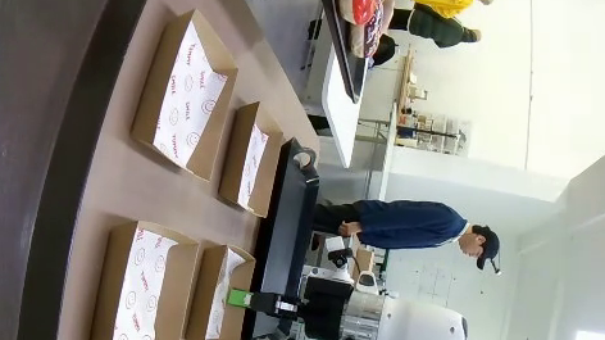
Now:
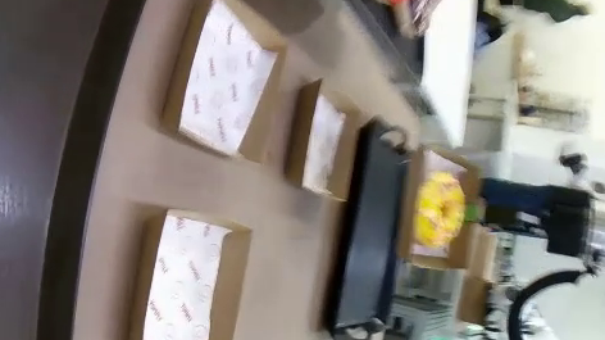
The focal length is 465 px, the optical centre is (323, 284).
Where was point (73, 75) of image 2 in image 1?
[68, 81]
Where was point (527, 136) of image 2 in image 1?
[404, 157]
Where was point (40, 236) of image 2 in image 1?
[26, 243]
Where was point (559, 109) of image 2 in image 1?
[435, 131]
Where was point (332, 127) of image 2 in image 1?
[257, 147]
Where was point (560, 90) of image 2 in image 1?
[439, 112]
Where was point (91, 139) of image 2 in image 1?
[84, 147]
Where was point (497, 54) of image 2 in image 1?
[385, 76]
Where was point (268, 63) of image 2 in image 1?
[218, 85]
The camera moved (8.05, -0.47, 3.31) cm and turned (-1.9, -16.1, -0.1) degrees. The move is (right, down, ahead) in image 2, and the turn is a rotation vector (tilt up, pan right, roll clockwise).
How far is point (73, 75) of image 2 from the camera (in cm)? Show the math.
Same point in image 1: (68, 81)
Lens distortion: too large to triangulate
Depth ≈ 27.6 cm
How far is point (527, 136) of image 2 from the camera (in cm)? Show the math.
Same point in image 1: (404, 157)
Lens distortion: too large to triangulate
Depth ≈ 401.0 cm
